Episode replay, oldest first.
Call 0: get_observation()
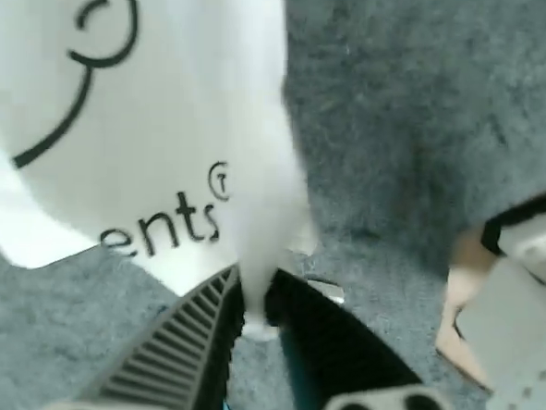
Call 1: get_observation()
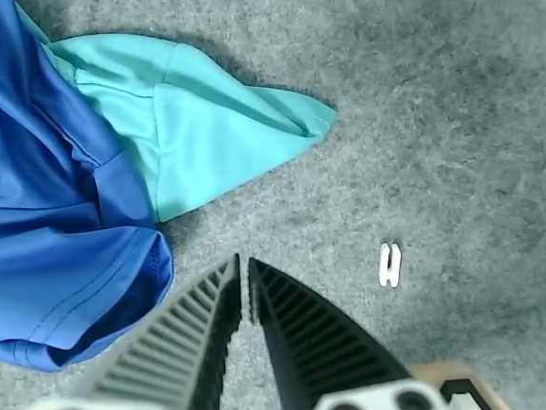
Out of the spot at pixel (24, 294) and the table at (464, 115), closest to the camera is the spot at pixel (24, 294).
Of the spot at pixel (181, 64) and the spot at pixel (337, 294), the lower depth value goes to the spot at pixel (181, 64).
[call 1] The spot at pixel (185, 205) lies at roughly 22 cm from the camera.
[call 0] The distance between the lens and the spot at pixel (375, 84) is 18 cm.
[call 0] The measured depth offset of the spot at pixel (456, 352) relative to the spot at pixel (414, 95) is 4 cm.
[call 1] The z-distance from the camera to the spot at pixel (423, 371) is 25 cm.
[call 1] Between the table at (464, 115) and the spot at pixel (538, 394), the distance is 17 cm.
